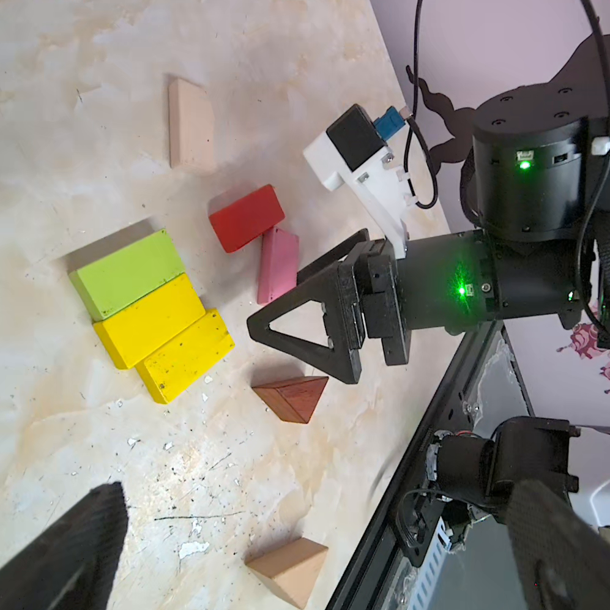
how far ahead along the gripper direction is the red block at (253, 213)
Roughly is fine.
=> roughly 0.25 m
Before grasping the pink block at (281, 244), should you move the gripper right? Return a boolean.
=> false
pointing at the tan block at (290, 565): required horizontal and vertical move
Roughly is fine.
=> left: 0.02 m, down: 0.21 m
Align with the green block at (131, 272): left or right?
=> left
From the jaws, how far left or right is the red block at (253, 213)? Roughly is fine.
=> left: 0.05 m
